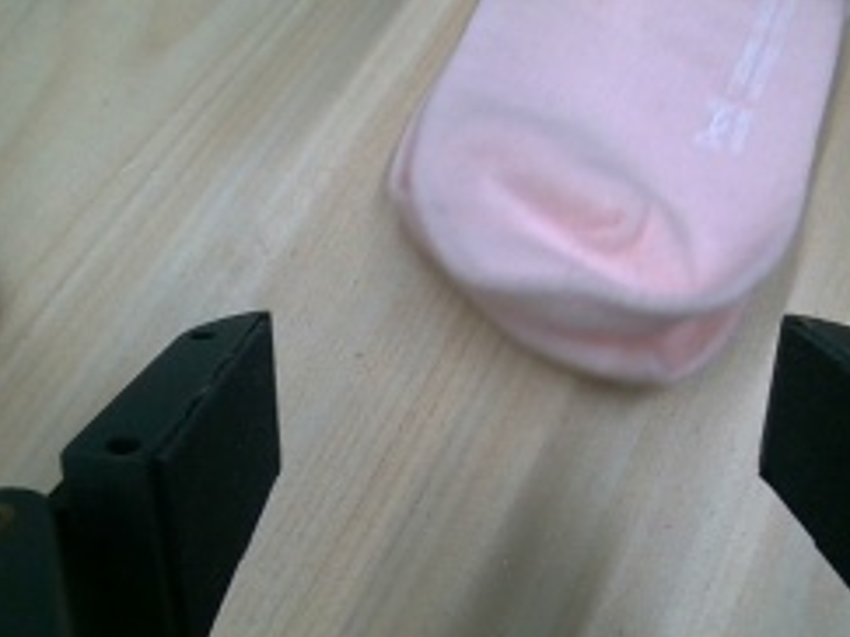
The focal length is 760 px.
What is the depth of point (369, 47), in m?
0.173
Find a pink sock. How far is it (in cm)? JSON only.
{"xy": [603, 159], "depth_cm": 15.5}
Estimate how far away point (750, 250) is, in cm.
15.3
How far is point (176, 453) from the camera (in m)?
0.072
